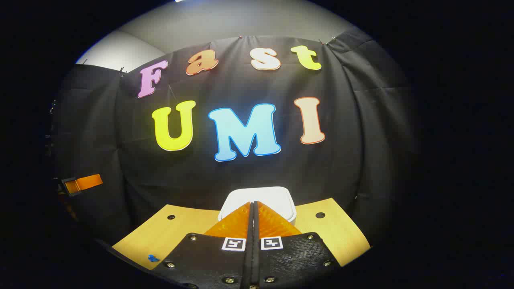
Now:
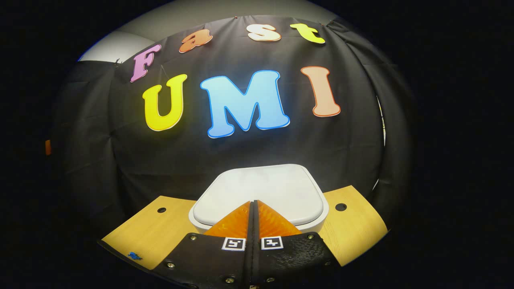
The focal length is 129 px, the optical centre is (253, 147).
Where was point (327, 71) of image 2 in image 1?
[317, 101]
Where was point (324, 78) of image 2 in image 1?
[314, 109]
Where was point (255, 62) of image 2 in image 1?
[256, 93]
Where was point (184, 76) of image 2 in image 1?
[193, 103]
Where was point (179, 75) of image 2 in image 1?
[188, 101]
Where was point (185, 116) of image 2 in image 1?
[194, 140]
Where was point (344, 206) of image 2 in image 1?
[323, 214]
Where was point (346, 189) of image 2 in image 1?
[327, 201]
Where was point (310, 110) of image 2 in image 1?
[298, 138]
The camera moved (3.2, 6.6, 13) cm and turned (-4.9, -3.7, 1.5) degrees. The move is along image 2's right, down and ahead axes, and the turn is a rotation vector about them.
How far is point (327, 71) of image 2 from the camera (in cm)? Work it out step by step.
Match in image 1: (317, 101)
Lens distortion: too large to triangulate
Depth by eye ≈ 41.0 cm
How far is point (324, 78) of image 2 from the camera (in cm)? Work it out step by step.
Match in image 1: (314, 109)
Lens distortion: too large to triangulate
Depth by eye ≈ 42.0 cm
